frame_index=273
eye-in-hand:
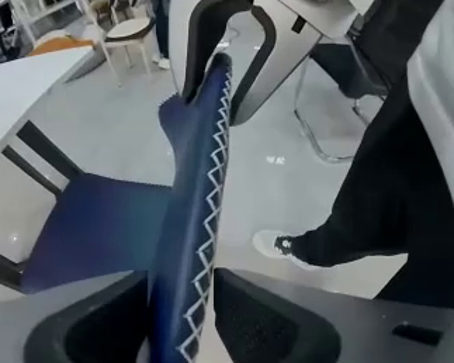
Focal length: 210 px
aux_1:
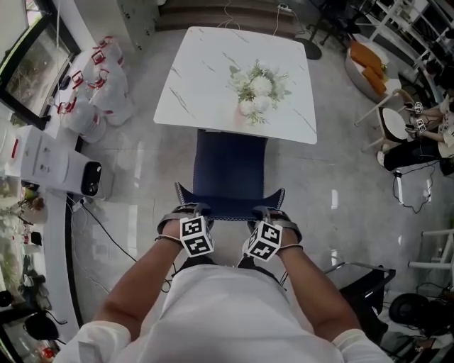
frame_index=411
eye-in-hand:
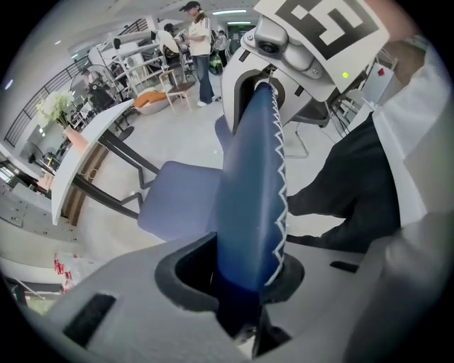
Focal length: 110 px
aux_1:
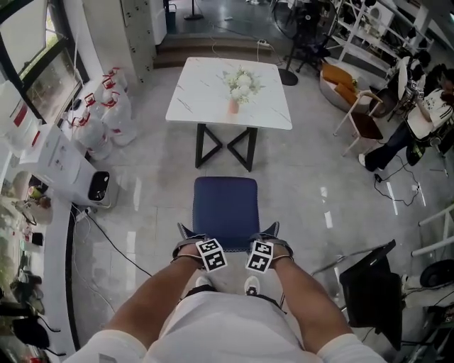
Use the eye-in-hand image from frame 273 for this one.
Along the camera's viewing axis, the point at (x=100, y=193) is 54 cm out.
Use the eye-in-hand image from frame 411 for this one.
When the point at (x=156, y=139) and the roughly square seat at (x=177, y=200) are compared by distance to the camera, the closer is the roughly square seat at (x=177, y=200).
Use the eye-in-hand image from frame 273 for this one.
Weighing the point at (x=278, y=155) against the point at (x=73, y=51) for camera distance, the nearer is the point at (x=73, y=51).
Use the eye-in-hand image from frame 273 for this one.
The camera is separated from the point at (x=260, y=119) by 135 cm.
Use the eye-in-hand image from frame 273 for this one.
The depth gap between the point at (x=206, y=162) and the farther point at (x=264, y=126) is 122 cm.
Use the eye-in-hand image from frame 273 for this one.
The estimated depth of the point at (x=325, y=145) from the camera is 127 cm.
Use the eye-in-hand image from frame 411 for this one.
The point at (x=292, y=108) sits 10 cm from the camera.
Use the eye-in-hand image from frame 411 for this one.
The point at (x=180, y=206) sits 44 cm from the camera.
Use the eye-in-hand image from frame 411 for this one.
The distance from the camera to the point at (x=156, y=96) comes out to 152 cm.
